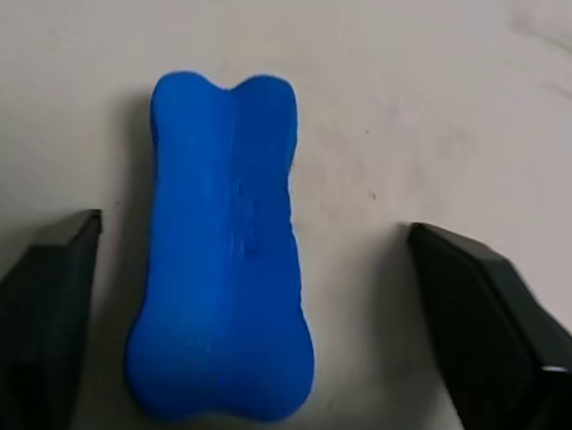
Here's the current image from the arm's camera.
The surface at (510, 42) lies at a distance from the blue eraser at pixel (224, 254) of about 110 millimeters.
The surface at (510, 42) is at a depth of 175 millimeters.
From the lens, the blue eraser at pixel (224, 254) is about 127 millimeters away.
